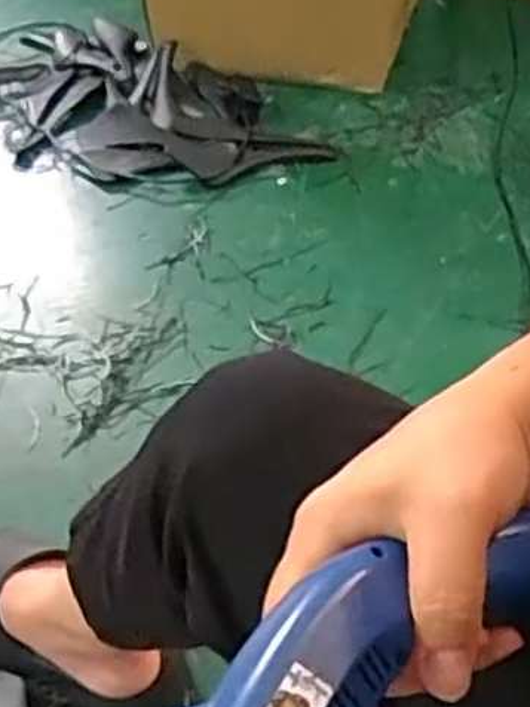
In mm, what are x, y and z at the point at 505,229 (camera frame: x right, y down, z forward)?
(302, -155, 1184)

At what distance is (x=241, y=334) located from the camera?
110.1cm

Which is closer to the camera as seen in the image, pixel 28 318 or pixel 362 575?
pixel 362 575

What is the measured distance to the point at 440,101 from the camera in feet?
4.521

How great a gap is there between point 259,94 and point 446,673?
1.204 metres

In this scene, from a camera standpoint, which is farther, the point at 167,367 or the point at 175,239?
the point at 175,239

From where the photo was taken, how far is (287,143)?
4.348 ft

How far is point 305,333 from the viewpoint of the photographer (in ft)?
3.565

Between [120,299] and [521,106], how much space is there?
643 mm

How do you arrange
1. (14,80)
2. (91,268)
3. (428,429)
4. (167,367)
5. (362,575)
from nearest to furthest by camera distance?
(362,575)
(428,429)
(167,367)
(91,268)
(14,80)

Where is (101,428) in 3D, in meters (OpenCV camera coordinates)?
(-0.171, 0.079, 1.007)

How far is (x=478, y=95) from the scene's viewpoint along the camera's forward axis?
1.387m

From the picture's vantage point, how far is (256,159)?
4.274ft

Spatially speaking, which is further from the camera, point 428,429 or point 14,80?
point 14,80

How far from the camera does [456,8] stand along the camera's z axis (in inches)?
62.31

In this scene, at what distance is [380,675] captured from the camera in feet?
0.908

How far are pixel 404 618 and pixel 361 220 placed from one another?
3.183ft

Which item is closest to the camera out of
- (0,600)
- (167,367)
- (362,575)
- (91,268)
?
(362,575)

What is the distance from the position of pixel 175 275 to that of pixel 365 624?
92.2 centimetres

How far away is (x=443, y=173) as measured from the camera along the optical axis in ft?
4.235

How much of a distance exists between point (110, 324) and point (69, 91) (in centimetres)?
52.3

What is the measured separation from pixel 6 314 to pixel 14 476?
233 millimetres

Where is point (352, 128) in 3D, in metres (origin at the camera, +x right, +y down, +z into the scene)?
(0.126, -0.322, 1.360)
